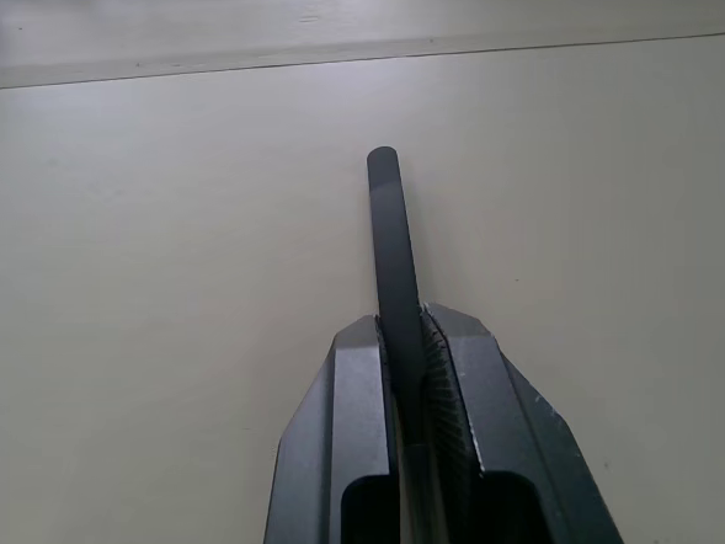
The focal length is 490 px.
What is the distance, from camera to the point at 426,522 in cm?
7.9

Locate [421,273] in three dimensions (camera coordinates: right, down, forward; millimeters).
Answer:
(14, 0, 115)

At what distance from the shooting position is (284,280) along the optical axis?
115mm

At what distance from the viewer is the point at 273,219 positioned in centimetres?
12.8

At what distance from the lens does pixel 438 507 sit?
78mm

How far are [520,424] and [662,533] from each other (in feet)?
0.129

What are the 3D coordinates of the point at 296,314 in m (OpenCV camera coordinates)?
(-0.015, 0.010, 0.109)

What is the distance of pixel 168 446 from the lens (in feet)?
0.303

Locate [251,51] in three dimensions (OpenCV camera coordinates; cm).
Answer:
(-4.4, -8.8, 19.2)

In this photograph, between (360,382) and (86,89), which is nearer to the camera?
(360,382)

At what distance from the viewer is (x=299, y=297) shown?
0.112m

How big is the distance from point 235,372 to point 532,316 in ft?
0.212

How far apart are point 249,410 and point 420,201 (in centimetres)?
6.8

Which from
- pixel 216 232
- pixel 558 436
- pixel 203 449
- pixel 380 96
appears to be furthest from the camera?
pixel 380 96

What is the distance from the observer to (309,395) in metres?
0.072

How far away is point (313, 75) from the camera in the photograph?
0.177 metres

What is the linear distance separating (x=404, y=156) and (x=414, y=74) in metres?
0.049

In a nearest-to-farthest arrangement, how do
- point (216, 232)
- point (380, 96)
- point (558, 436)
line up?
point (558, 436) < point (216, 232) < point (380, 96)

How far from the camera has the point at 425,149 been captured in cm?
14.2

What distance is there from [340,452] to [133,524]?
49 millimetres

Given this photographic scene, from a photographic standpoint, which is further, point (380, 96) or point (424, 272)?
point (380, 96)

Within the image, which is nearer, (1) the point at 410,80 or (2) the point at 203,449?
(2) the point at 203,449
